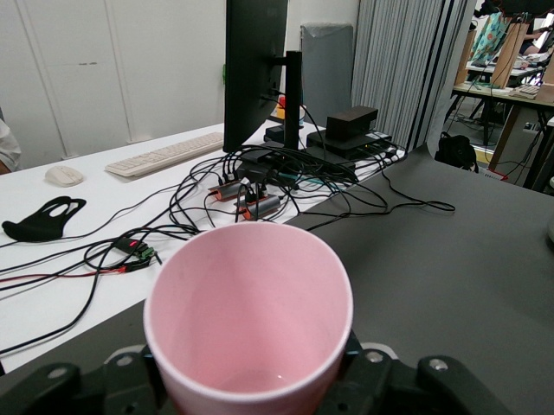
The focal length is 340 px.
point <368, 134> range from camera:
1.18 m
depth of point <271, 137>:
1.12 m
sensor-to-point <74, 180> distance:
0.89 m
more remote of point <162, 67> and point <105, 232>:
point <162, 67>
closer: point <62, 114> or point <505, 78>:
point <62, 114>
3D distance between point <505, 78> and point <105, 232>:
2.57 m
